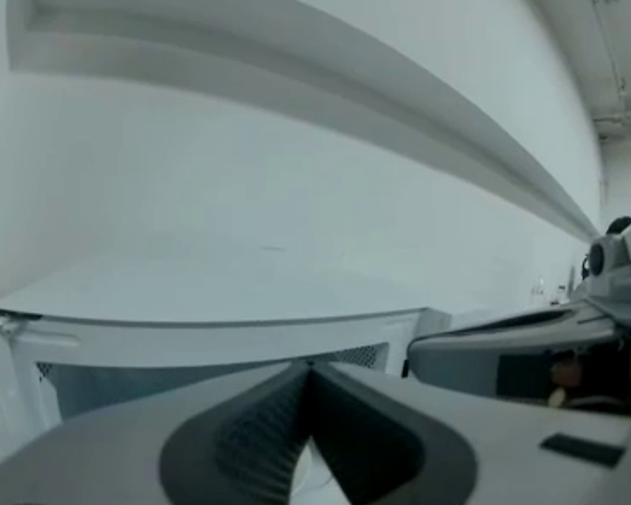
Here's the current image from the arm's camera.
Who is nearer to the camera, the point at x=441, y=320 or the point at x=154, y=78?
point at x=441, y=320

depth from camera for the point at x=132, y=153
Give it in mm. Roughly is fine.
380

I need the actual distance from the point at x=249, y=76 to the point at x=298, y=402, not the on-screen one. Give it in mm. Roughly is fine.
567

Tell me the distance from the viewpoint to the point at x=438, y=405. Give it in mm. Roughly is fine.
69

Which lies at a shorter distance from the camera: the point at x=298, y=402 or the point at x=220, y=9?
point at x=298, y=402

